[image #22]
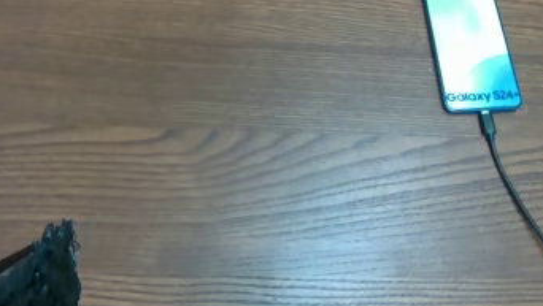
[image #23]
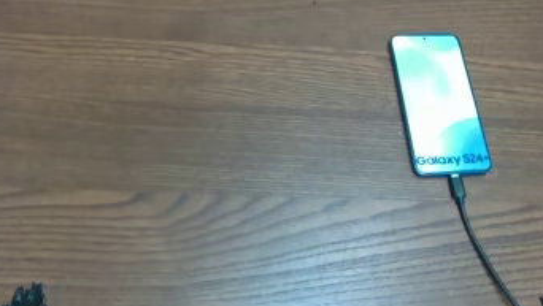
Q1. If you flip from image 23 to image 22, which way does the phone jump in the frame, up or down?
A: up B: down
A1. A

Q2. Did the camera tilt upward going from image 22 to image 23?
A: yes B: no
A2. A

